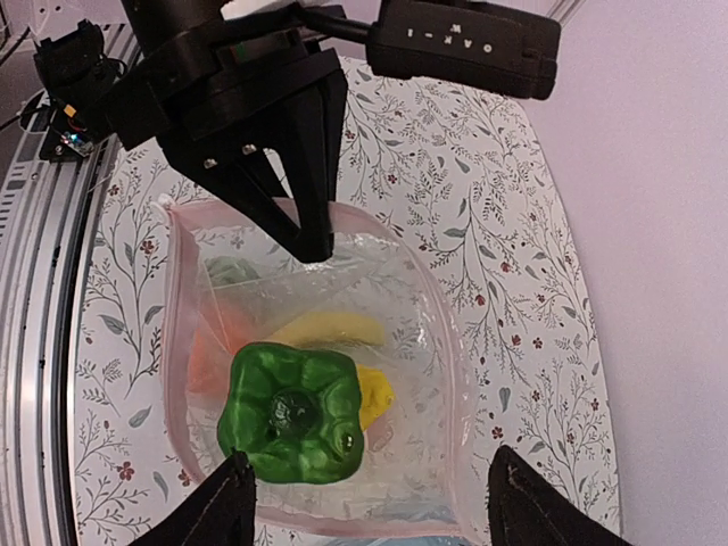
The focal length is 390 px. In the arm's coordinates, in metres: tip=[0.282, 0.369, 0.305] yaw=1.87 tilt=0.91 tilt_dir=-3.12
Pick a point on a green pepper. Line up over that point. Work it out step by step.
Green pepper: at (294, 398)
Going straight down, the gripper lands at: (313, 454)
Error right in the picture ≈ -0.009 m
Error up in the picture ≈ 0.027 m
Picture right, in the arm's axes = (cos(yaw), sin(yaw)) = (cos(1.87), sin(1.87)) = (-0.295, 0.956)
Picture up, in the arm's axes = (-sin(yaw), cos(yaw)) = (-0.956, -0.295)
Move = error right × picture right + error up × picture up = -0.009 × (-0.295, 0.956) + 0.027 × (-0.956, -0.295) = (-0.023, -0.017) m
New position = tip + move = (0.282, 0.369) + (-0.023, -0.017) = (0.259, 0.352) m
Distance to move = √((-0.023)² + (-0.017)²) = 0.029 m
Lined up before the move (within 0.02 m)? 0.029 ≥ 0.02, so no
